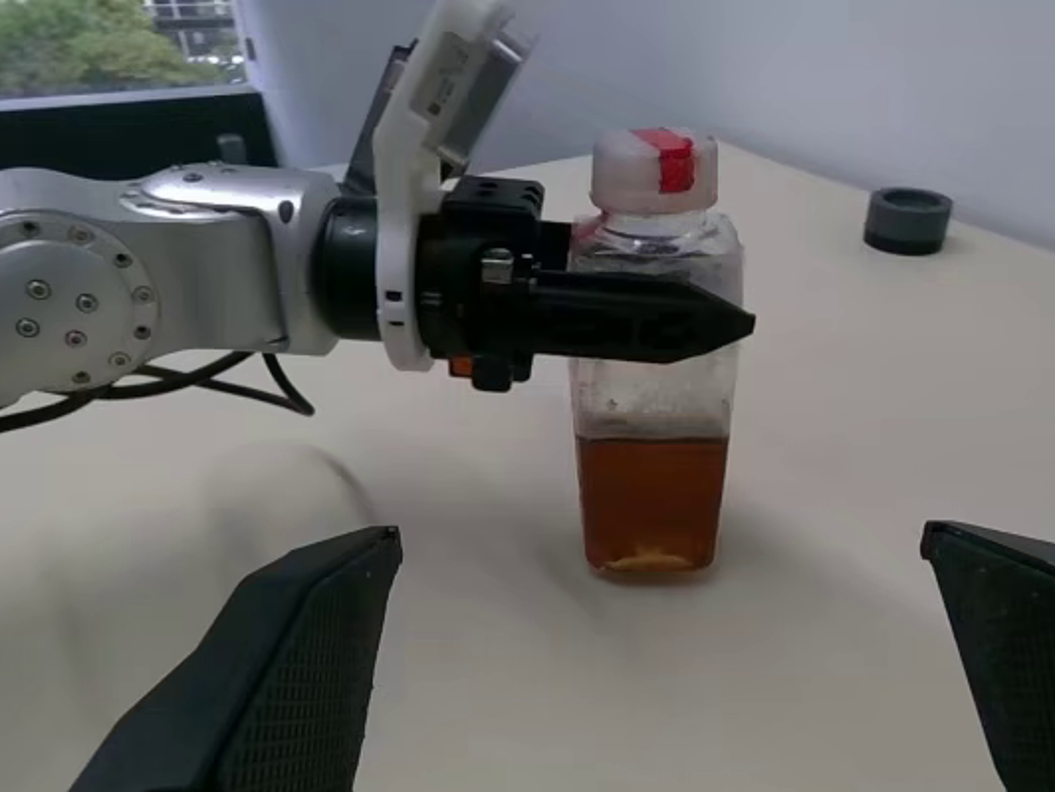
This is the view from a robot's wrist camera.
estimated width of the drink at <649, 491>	5.2 centimeters.
